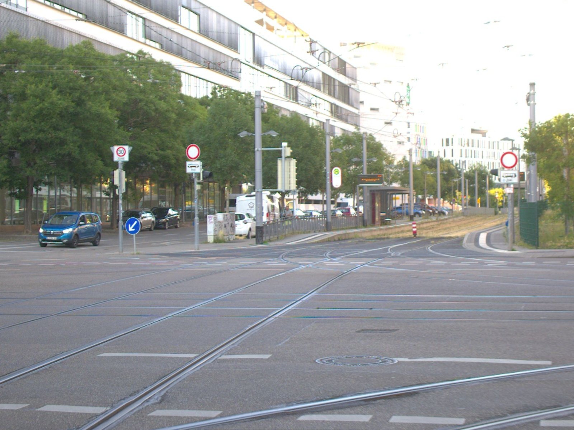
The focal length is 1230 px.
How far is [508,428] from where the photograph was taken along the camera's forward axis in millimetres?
8851

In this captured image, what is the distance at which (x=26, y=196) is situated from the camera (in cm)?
6732

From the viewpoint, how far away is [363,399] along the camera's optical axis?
33.2ft

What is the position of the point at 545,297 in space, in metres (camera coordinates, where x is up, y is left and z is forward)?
(-1.48, -4.64, 22.14)

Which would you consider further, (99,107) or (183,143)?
(183,143)

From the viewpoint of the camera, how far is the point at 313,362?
1254 cm

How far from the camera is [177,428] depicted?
886cm

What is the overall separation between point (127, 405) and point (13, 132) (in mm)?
54109

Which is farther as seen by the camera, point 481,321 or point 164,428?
point 481,321

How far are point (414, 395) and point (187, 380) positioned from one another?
2209mm

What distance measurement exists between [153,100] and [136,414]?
65682 mm

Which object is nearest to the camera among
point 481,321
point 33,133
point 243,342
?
point 243,342

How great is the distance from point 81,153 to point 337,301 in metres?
43.0

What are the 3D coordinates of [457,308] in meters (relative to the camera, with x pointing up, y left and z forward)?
(-1.50, -2.76, 19.88)

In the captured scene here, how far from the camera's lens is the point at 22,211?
73925 millimetres

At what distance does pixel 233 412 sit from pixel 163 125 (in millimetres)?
69031

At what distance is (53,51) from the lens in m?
64.4

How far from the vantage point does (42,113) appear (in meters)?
61.4

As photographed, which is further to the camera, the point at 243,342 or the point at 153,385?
the point at 243,342

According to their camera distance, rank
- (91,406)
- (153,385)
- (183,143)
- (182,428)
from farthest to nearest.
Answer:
(183,143)
(153,385)
(91,406)
(182,428)

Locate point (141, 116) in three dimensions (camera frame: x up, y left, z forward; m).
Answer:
(6.07, 9.05, 76.30)

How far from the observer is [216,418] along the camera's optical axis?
925 centimetres

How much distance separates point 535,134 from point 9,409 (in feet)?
127
